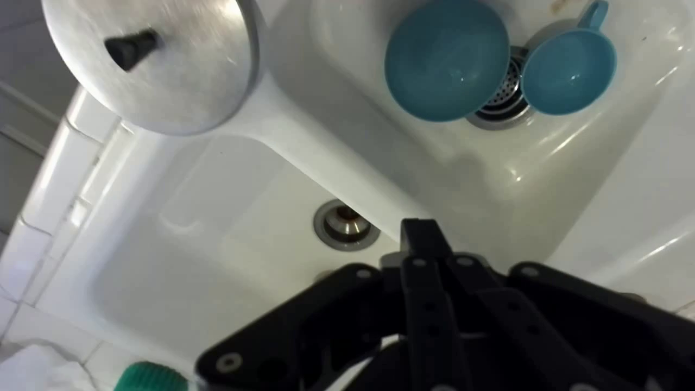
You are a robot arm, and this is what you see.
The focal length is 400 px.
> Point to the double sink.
[326, 162]
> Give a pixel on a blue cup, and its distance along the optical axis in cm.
[570, 74], 47.6 centimeters
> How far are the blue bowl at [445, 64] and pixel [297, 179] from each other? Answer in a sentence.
That's roughly 28.3 centimeters.
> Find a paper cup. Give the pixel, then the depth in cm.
I don't see the paper cup anywhere in the frame.
